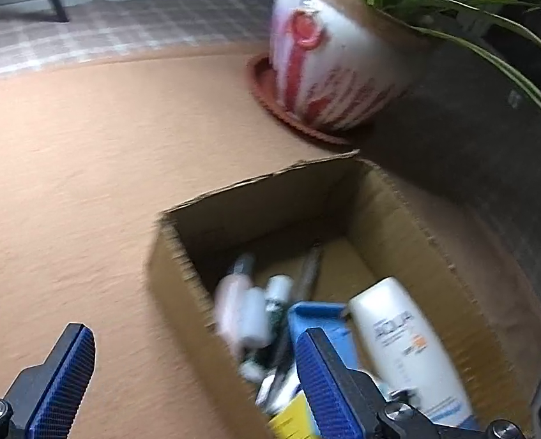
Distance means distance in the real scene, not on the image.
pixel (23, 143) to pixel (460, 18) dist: 59 inches
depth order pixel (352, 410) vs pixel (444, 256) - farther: Pixel (444, 256)
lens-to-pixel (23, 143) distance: 10 inches
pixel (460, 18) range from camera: 48 inches
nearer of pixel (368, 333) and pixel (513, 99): Pixel (368, 333)
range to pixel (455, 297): 10 inches
